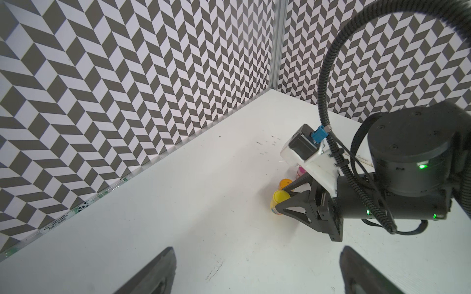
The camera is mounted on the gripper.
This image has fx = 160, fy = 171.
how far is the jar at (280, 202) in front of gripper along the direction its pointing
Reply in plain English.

Ignoring sideways offset, the jar at (280, 202) is ahead of the fingertips along the gripper's axis by 7.1 inches.

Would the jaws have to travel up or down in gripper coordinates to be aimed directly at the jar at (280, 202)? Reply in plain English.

In the gripper's own frame, the vertical direction toward the jar at (280, 202) is down.

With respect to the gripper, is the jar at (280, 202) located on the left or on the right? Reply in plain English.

Aligning the TCP with the jar at (280, 202) requires a shift to the right.

